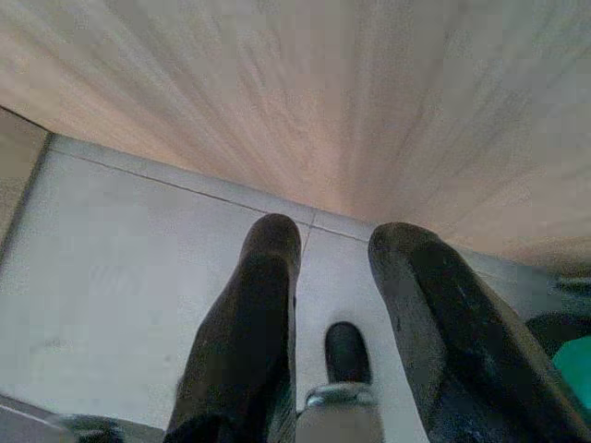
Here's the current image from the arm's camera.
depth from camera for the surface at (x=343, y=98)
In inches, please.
8.1in.

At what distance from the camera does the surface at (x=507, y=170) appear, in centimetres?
23.1cm.

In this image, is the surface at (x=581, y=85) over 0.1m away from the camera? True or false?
True.

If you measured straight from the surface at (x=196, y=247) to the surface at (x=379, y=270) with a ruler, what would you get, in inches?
24.9in.

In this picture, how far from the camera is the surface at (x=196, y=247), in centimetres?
69.4cm.

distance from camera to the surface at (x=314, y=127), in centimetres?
26.2cm.

